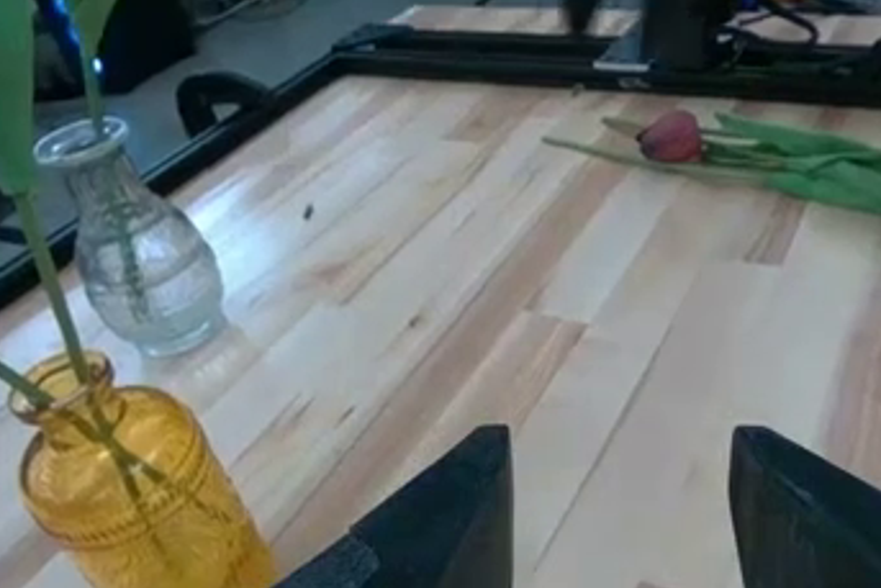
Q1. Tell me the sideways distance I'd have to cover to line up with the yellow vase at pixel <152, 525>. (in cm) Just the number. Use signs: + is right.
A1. -15.3

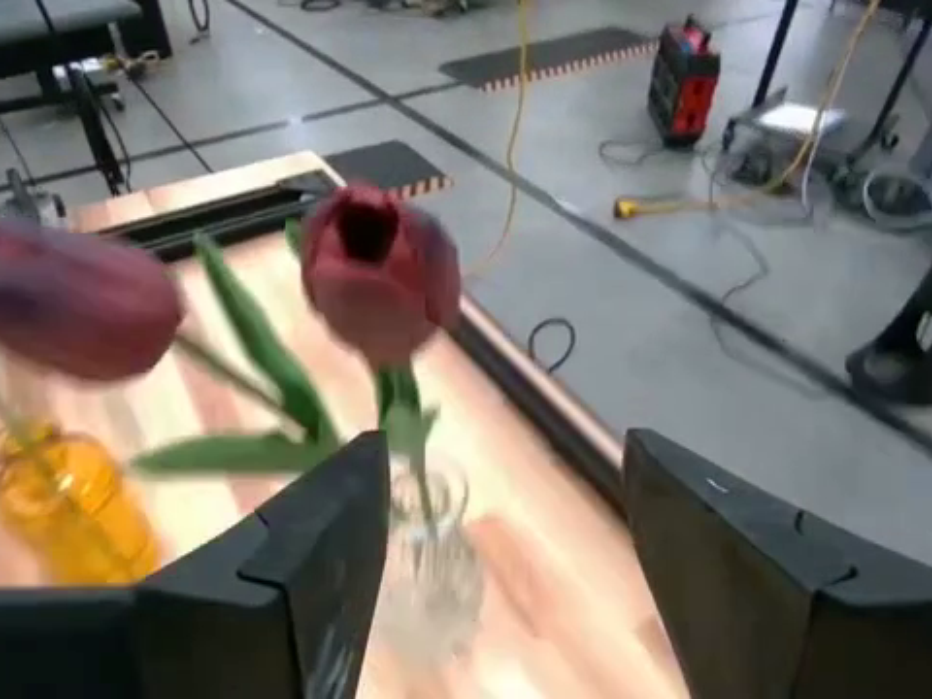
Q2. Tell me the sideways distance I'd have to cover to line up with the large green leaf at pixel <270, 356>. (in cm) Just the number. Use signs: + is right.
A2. -6.8

